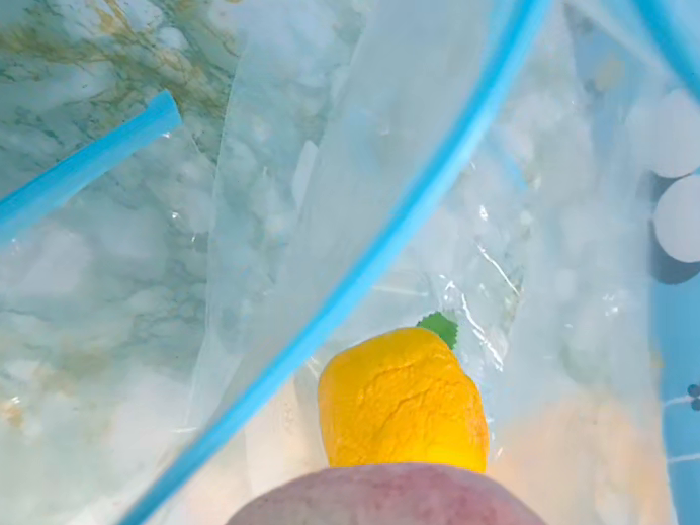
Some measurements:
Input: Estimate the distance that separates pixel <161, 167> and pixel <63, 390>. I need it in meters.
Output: 0.12
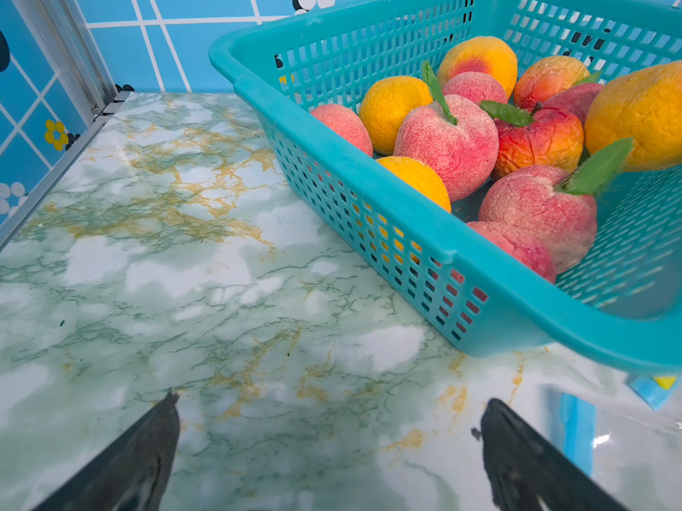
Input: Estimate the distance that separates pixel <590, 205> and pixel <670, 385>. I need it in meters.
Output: 0.10
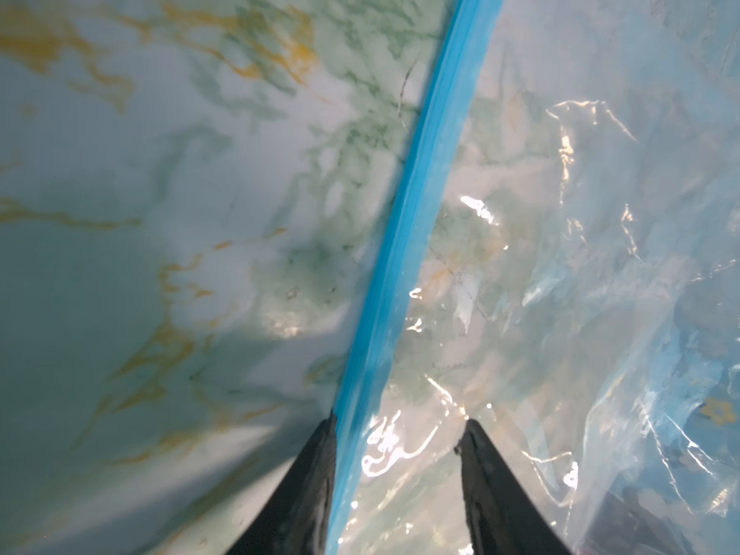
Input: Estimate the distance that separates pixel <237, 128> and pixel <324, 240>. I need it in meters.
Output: 0.03
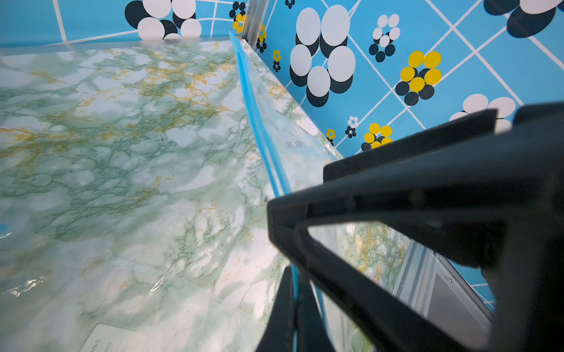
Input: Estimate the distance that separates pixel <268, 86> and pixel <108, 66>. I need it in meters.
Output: 0.32
